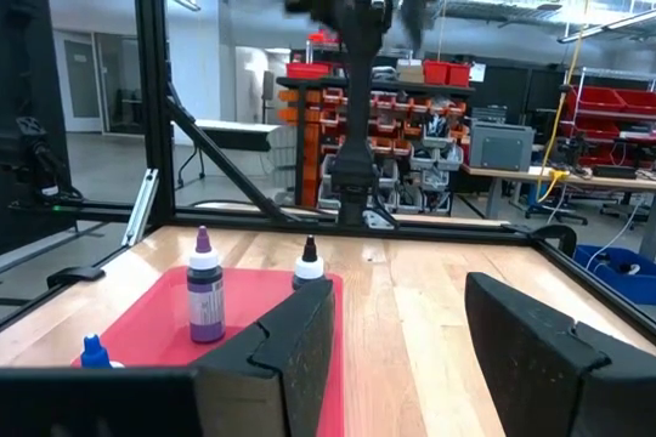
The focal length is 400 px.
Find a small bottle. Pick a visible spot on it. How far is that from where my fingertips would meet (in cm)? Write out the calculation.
Where the fingertips would meet: pixel (399, 286), depth ≈ 10.9 cm
Small bottle: pixel (204, 272), depth ≈ 38.2 cm
Ahead = object depth - fingertip depth = 38.2 - 10.9 = 27.3 cm
Right of the fingertips ≈ -16.2 cm
Down from the fingertips ≈ 3.3 cm
Distance = sqrt(ahead^2 + right^2 + down^2) = sqrt(27.3^2 + (-16.2)^2 + 3.3^2) = 31.9 cm
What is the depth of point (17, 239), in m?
2.03
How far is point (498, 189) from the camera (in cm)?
229.9
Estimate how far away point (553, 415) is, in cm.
6.7
